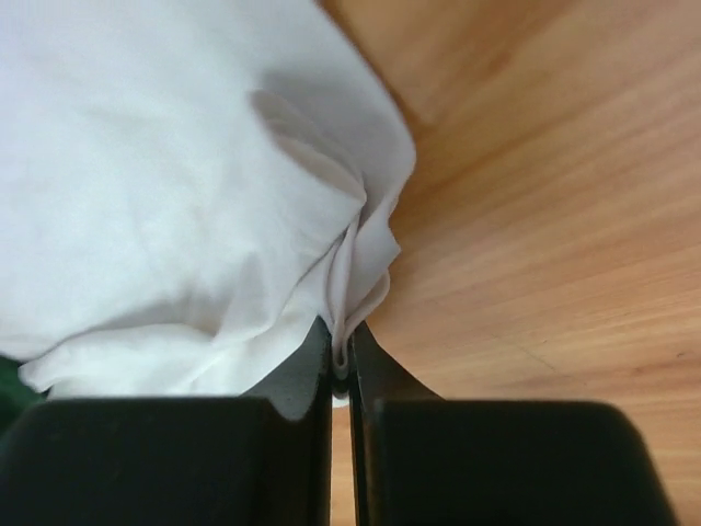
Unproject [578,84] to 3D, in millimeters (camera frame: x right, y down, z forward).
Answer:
(64, -49, 116)

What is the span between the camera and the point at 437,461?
30 millimetres

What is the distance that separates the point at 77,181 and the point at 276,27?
0.14 m

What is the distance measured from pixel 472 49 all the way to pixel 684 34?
0.163ft

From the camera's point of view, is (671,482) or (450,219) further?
(671,482)

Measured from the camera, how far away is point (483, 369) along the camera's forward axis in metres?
0.19

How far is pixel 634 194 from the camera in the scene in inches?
4.98

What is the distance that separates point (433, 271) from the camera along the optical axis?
0.17 meters

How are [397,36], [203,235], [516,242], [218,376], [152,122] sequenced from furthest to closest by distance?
[218,376] > [203,235] > [152,122] > [516,242] > [397,36]

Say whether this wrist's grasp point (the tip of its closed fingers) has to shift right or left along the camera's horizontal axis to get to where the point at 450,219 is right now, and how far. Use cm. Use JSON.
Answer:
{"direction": "right", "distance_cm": 3.9}

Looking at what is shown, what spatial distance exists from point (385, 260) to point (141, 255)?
14.0 centimetres

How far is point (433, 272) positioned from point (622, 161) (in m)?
0.07

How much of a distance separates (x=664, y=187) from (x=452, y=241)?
0.07m

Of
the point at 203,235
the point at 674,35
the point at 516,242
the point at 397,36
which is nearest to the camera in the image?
the point at 674,35

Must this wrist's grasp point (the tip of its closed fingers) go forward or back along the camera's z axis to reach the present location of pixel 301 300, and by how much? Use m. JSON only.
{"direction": "forward", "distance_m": 0.032}

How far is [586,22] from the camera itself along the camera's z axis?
10.7 centimetres

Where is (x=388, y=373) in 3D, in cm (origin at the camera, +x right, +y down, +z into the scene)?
(0.9, 2.3, 8.9)

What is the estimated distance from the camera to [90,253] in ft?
0.80

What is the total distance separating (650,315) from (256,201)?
0.498ft

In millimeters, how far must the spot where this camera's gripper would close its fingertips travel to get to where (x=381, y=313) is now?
50

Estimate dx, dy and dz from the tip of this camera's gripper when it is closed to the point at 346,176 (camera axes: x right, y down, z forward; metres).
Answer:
(0.001, -0.051, 0.004)

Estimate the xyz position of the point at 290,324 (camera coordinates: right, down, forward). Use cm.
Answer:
(-2.5, 3.0, 19.7)

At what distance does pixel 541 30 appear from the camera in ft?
0.37

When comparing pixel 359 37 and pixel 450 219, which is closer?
pixel 359 37

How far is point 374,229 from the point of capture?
15.7cm

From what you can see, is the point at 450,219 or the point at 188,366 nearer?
the point at 450,219

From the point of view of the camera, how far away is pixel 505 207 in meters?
0.14
